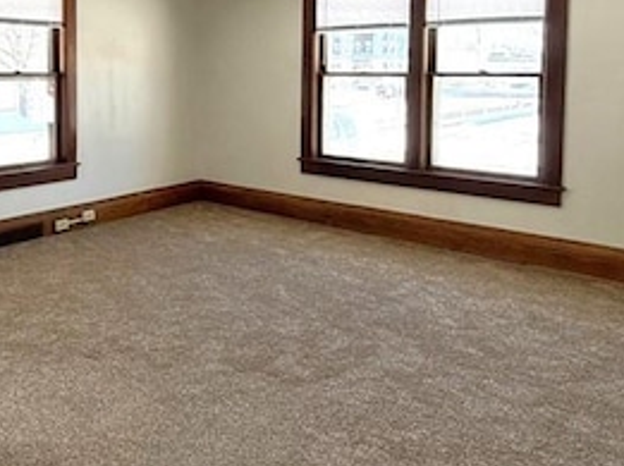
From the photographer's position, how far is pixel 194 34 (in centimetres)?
651

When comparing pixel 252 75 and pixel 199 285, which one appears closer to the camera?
pixel 199 285

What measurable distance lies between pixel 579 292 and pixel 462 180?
44.3 inches

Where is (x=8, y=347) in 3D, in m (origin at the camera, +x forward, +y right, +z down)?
(3.20, -1.54, 0.60)

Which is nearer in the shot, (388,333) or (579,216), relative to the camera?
(388,333)

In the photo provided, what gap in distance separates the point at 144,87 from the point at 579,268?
3758 millimetres

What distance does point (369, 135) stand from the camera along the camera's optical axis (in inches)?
235

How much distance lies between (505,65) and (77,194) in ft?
11.7

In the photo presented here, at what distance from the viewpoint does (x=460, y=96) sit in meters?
5.50

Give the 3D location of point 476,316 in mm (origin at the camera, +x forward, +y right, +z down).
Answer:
(4272, 858, 422)

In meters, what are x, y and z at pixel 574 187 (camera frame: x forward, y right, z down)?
(5.19, 1.72, -0.38)

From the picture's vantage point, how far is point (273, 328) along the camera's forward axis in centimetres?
381

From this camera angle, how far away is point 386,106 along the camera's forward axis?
19.0 ft

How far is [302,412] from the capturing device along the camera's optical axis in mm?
2988

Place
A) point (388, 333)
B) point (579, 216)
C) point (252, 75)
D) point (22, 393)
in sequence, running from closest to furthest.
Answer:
1. point (22, 393)
2. point (388, 333)
3. point (579, 216)
4. point (252, 75)

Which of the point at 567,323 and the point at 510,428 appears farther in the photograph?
the point at 567,323

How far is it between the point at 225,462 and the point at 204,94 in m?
4.75

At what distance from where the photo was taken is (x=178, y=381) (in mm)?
3099

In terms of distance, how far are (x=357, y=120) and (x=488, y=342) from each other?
2.63 metres

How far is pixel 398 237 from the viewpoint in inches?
231

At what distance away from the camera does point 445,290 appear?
4.69 metres

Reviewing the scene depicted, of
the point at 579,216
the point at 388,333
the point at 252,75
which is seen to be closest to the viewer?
the point at 388,333

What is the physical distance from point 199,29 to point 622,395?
475cm
